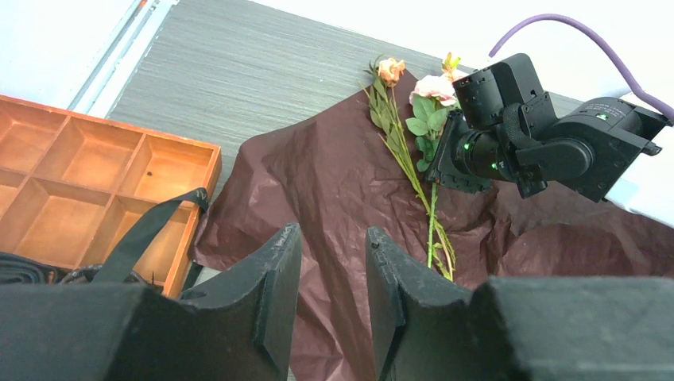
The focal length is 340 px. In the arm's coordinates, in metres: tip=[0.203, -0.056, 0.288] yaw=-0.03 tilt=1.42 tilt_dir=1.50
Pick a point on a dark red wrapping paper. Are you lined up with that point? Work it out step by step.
Dark red wrapping paper: pixel (319, 178)
Where the gripper would land if it went straight down: (270, 332)
Offset right in the image ≈ 0.045 m
Offset up in the image ≈ 0.200 m
Image right, in the arm's axes = (cos(yaw), sin(yaw)) = (cos(-0.03), sin(-0.03)) = (1.000, -0.030)
Image up, in the arm's axes = (-sin(yaw), cos(yaw)) = (0.030, 1.000)
Move = offset right × image right + offset up × image up = 0.045 × (1.000, -0.030) + 0.200 × (0.030, 1.000) = (0.051, 0.199) m
Target = tip + move = (0.203, -0.056) + (0.051, 0.199) = (0.254, 0.143) m
Distance to move = √(0.051² + 0.199²) = 0.205 m
Lined up (within 0.02 m)? 0.205 ≥ 0.02, so no
